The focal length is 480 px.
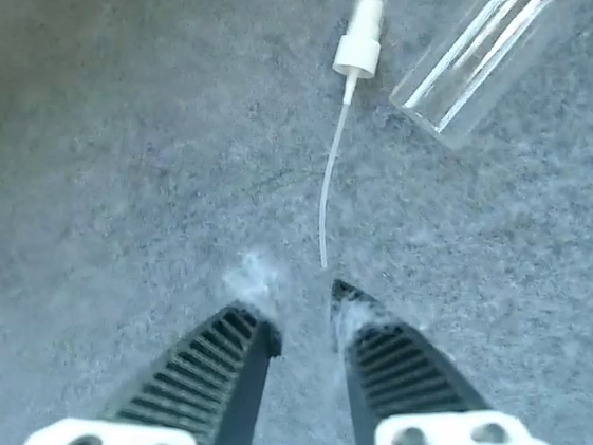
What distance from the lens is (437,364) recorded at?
3.85 inches

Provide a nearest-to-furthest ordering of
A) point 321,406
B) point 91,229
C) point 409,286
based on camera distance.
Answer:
point 409,286 → point 321,406 → point 91,229

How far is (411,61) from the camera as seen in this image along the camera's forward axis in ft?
0.848

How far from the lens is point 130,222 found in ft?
1.175

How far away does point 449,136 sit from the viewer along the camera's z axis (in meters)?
0.250

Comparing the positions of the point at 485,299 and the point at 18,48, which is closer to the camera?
the point at 485,299

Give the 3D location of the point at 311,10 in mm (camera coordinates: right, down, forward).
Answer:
(9, -127, 286)

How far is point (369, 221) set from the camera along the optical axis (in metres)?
0.271

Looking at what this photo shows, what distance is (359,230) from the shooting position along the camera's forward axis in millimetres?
274

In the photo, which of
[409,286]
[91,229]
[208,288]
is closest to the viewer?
[409,286]

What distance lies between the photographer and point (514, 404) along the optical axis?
0.783 ft

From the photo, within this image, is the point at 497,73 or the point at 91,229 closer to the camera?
the point at 497,73

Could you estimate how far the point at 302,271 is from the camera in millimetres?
292

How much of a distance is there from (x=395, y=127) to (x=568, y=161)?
86 millimetres

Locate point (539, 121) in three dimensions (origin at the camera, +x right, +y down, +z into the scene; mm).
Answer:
(117, -49, 231)

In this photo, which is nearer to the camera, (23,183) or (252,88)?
(252,88)

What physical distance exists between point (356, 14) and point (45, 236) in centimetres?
31.0

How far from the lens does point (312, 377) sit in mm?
291

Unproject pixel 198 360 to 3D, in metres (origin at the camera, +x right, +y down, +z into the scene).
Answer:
(-0.021, 0.029, 0.101)

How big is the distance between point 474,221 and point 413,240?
33mm

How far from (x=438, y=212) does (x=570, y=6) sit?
114mm

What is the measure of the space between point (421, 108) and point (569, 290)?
0.381 feet
